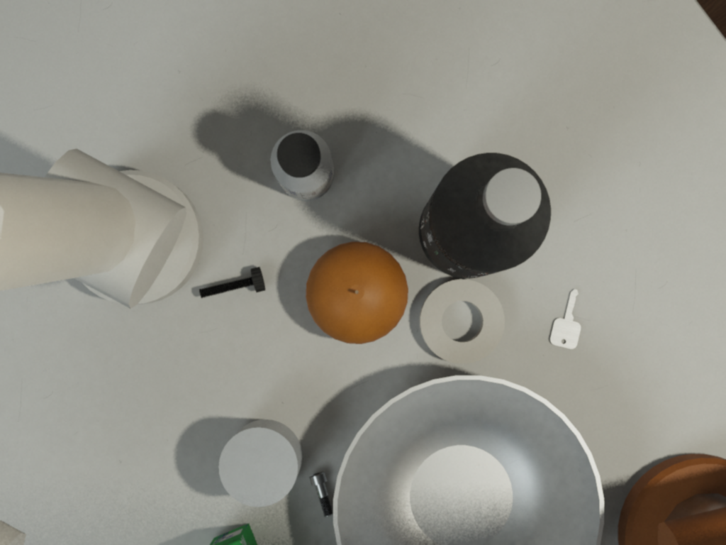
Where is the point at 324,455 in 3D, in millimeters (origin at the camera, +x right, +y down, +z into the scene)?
(-30, 143, 974)

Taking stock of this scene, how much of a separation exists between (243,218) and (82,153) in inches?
6.76

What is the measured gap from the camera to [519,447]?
0.963m

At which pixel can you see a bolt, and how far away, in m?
(237,284), 0.966 m

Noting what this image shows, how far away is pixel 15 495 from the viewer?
97.3 cm

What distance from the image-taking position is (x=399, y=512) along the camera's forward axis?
0.967 meters

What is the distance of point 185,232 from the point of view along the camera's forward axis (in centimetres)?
94.4

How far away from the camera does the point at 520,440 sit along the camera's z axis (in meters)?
0.960

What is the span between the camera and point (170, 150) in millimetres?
981

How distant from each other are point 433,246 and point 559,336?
0.553 ft

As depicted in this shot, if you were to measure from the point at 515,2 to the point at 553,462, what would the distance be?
1.179 feet

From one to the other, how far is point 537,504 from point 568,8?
1.274 feet

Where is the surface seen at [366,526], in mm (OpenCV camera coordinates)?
(2, 192, 944)

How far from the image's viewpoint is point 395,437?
3.125 ft

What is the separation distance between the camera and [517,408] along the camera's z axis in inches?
36.95
